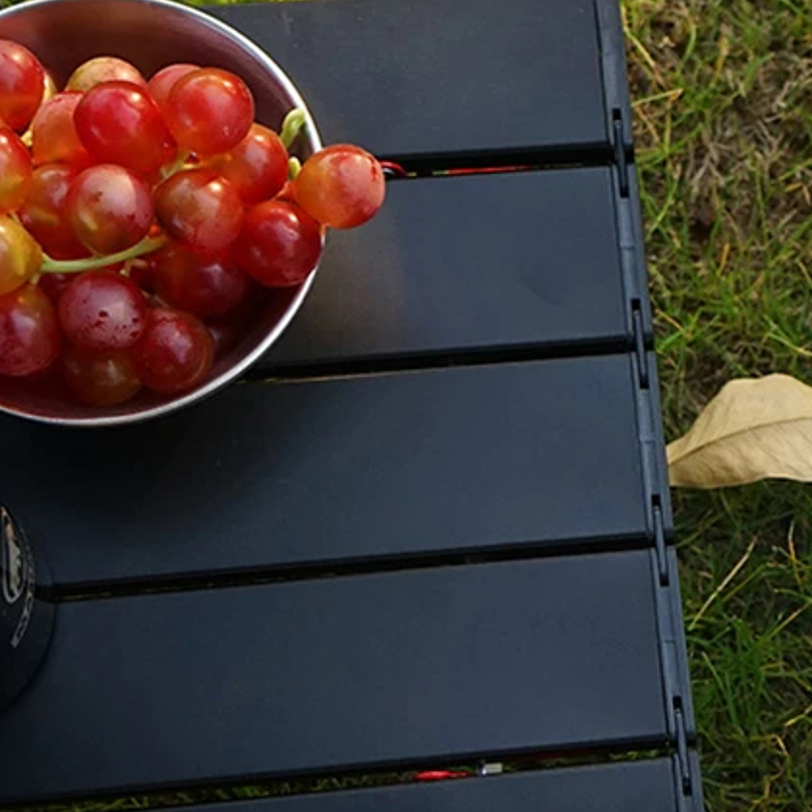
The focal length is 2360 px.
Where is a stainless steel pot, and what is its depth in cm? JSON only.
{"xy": [62, 51], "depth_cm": 78.8}
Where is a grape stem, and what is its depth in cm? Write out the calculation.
Position in the image: (105, 260)
Endpoints: (39, 269), (165, 242)
Size in pixels = sqrt((165 - 39)^2 + (269 - 242)^2) = 129 px
True size ≈ 4.0 cm
Distance = focal length * true size / size in pixels = 2360 * 4.0 / 129 = 73.2 cm
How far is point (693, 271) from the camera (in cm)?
113.5
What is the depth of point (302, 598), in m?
0.819
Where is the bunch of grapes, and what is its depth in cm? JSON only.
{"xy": [101, 223], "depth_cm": 72.1}
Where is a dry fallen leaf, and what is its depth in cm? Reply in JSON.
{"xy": [799, 439], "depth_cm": 103.8}
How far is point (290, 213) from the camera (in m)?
0.742
